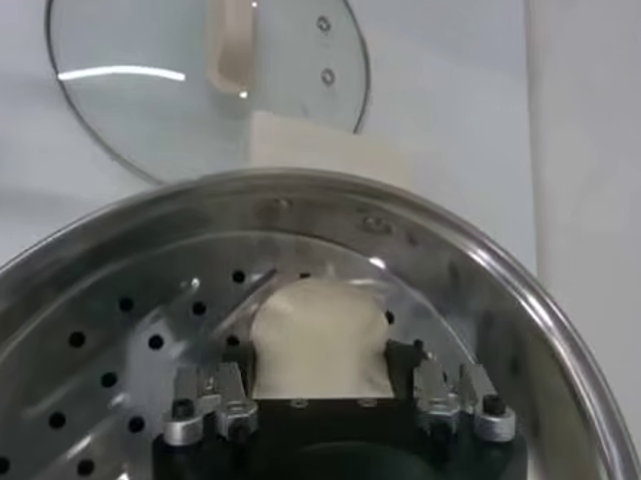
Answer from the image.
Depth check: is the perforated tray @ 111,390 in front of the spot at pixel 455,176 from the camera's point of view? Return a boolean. true
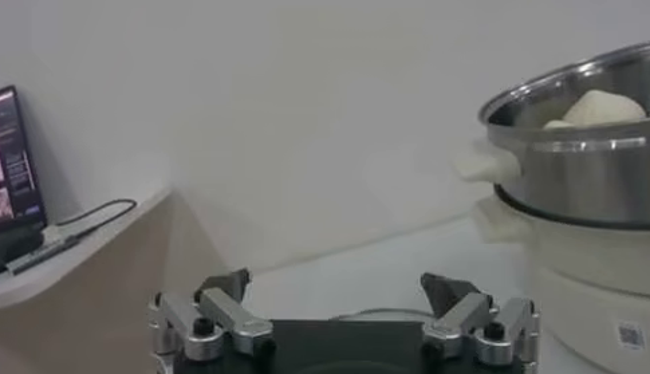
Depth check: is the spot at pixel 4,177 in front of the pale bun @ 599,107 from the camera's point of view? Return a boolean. false
